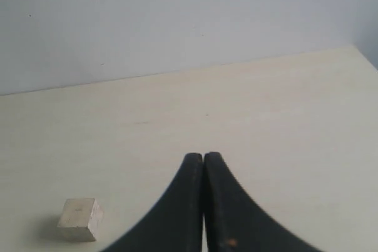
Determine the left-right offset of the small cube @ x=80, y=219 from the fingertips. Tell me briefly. 14.6 centimetres to the left, approximately.
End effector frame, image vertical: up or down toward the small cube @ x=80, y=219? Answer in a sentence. Go down.
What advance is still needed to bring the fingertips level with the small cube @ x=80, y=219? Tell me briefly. The small cube @ x=80, y=219: 20.6 centimetres.
